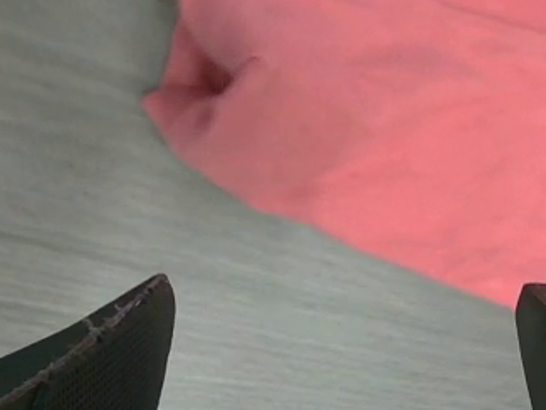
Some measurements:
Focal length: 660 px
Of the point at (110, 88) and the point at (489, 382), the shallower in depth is the point at (110, 88).
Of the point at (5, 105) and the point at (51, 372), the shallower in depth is the point at (51, 372).
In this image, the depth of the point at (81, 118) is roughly 10.1 inches.
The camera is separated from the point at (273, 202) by 11.0 inches.
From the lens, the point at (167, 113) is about 10.3 inches away.
